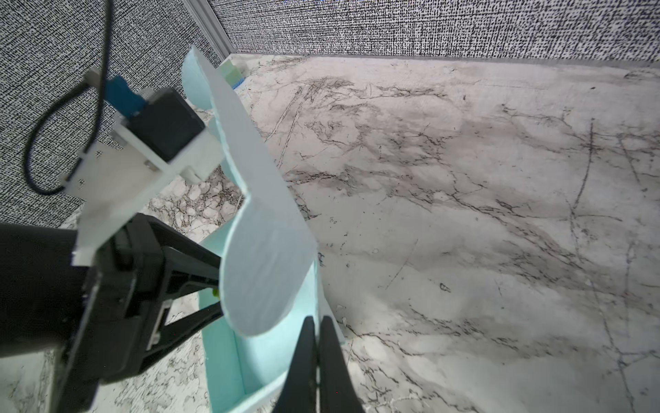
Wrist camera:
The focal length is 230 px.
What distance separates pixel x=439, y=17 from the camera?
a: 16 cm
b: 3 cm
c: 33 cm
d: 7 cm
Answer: c
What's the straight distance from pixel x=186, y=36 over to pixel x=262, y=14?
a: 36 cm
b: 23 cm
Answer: b
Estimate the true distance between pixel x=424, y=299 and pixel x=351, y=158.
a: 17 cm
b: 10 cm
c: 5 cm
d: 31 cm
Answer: a
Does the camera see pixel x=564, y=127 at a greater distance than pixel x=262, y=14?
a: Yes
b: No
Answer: b
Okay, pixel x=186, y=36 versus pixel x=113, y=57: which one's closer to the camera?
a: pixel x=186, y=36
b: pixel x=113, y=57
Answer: b
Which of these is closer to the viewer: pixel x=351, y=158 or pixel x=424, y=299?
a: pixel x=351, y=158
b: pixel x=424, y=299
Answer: b
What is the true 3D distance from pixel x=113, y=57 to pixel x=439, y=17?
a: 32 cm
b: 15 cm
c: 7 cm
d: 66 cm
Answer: d
